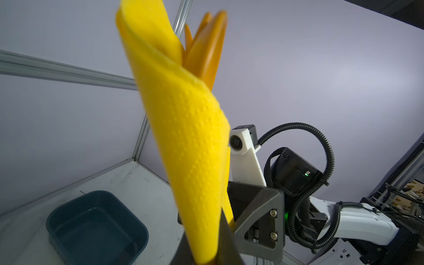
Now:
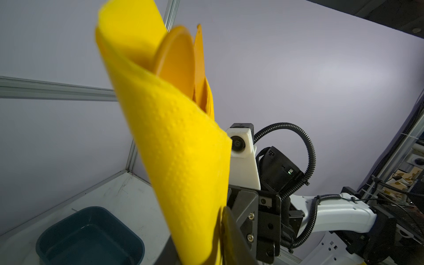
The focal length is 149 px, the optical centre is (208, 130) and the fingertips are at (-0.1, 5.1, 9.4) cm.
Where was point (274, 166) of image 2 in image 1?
[288, 168]
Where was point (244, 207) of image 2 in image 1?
[261, 203]
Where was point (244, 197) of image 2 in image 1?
[266, 193]
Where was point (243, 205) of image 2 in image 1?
[262, 201]
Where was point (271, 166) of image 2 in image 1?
[285, 168]
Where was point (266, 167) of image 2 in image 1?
[280, 169]
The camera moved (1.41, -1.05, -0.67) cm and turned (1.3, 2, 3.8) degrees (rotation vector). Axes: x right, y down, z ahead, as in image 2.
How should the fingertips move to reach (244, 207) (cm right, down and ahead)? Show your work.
In image 1: (261, 203)
Lens distortion: small
With the camera's turn undone = (261, 203) rotated by (-1.3, -2, -3.8) degrees = (261, 203)
Disparity in x = 261 - 244 = 17 px
Pixels from centre = 261 - 208 = 53 px
Depth = (focal length * move right - pixels from centre * move ahead) / disparity = (149 * 1.41 - 53 * (-0.67)) / 17 = (210.09 - (-35.51)) / 17 = 245.6 / 17 = 14.4 cm
Right of the camera ≈ 3.5 cm
Down from the camera ≈ 7.0 cm
Offset = (right, down, depth) - fingertips = (3.5, 7.0, 14.4) - (-0.1, 5.1, 9.4) = (3.6, 1.9, 5.0) cm
Between the fingers? no
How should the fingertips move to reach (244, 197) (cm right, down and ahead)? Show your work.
In image 1: (266, 193)
Lens distortion: small, but non-square pixels can throw off triangulation
Depth ≈ 16.7 cm
Right of the camera ≈ 4.1 cm
Down from the camera ≈ 7.0 cm
Offset = (right, down, depth) - fingertips = (4.1, 7.0, 16.7) - (-0.1, 5.1, 9.4) = (4.2, 1.9, 7.3) cm
Between the fingers? no
